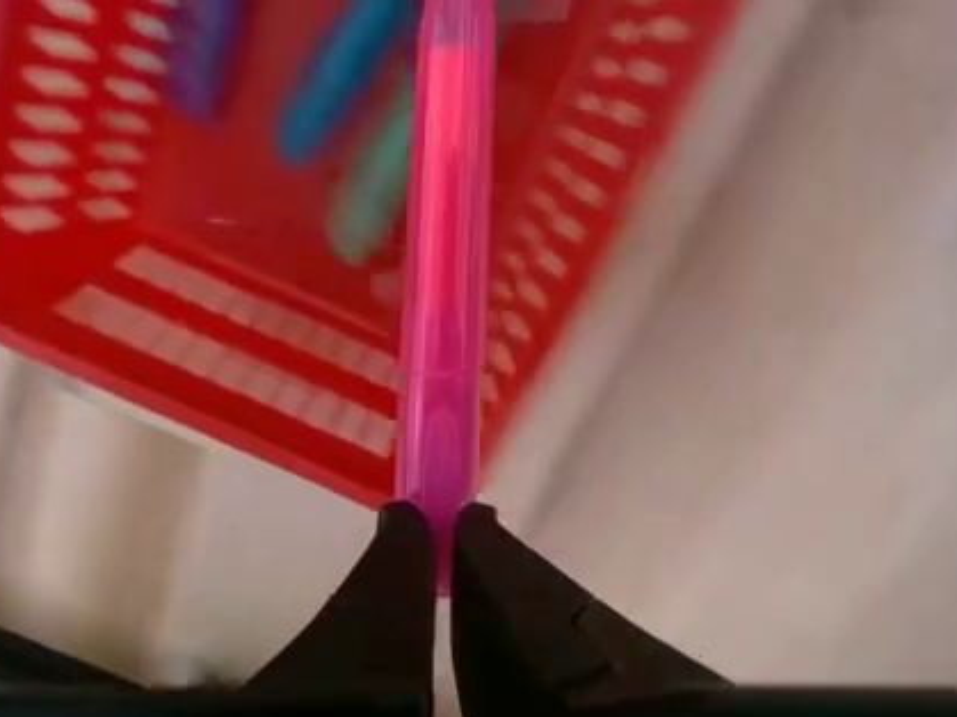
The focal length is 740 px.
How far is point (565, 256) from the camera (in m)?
0.18
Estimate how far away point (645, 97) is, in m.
0.16
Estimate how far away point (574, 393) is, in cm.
19.2
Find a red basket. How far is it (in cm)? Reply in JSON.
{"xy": [149, 270], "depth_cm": 18.2}
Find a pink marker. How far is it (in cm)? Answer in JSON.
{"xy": [444, 316], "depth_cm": 10.2}
